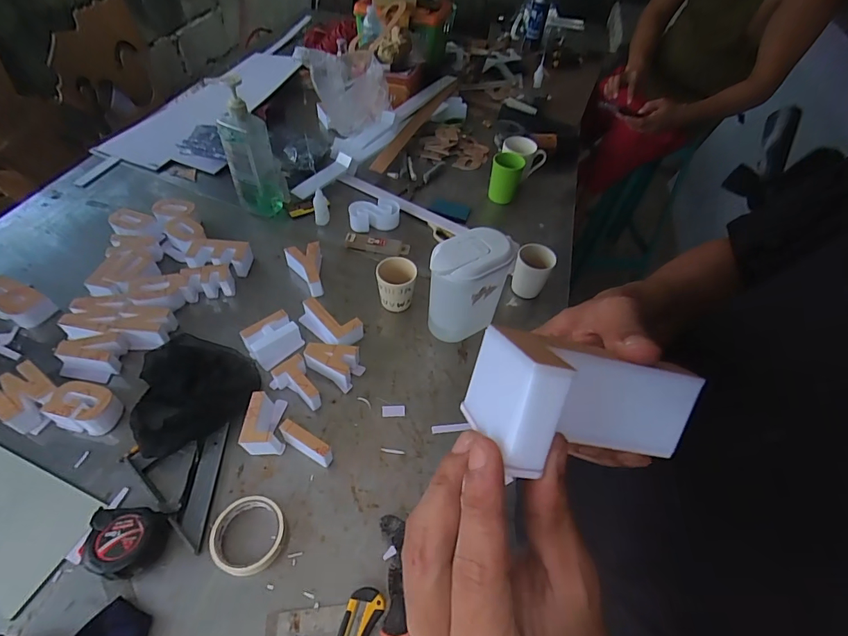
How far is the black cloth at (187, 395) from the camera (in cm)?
68.0
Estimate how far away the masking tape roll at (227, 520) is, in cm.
55.0
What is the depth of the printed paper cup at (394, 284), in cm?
80.3
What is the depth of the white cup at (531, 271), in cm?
83.8
